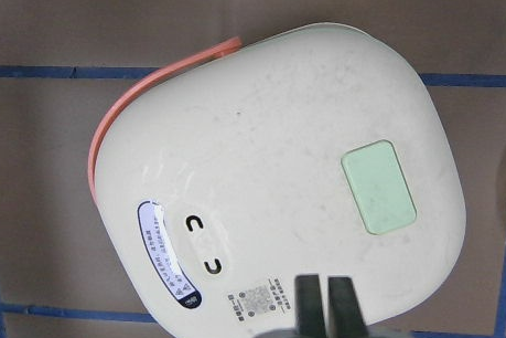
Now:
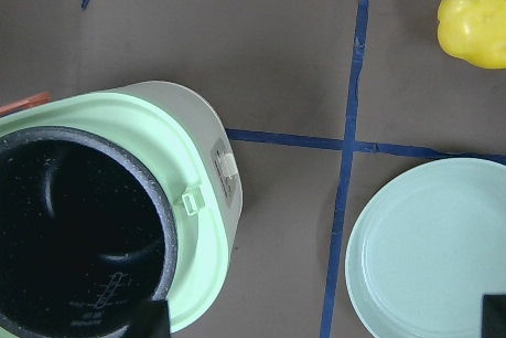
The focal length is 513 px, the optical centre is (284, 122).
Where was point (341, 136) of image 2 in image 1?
out of view
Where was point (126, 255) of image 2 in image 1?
hidden
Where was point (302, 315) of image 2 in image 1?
[480, 273]
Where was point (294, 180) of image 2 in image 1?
[470, 125]
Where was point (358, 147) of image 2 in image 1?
out of view
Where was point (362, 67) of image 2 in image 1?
out of view
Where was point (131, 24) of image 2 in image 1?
out of view
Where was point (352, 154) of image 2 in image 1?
out of view
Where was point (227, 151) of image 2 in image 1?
hidden
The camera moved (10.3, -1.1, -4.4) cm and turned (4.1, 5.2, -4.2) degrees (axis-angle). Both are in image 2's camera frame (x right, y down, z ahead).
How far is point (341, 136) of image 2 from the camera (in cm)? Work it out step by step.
Match in image 1: out of view, so can't triangulate
Depth by eye ≈ 46.7 cm
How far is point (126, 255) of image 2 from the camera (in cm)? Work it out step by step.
Match in image 1: hidden, so can't triangulate
Depth by eye ≈ 42.6 cm
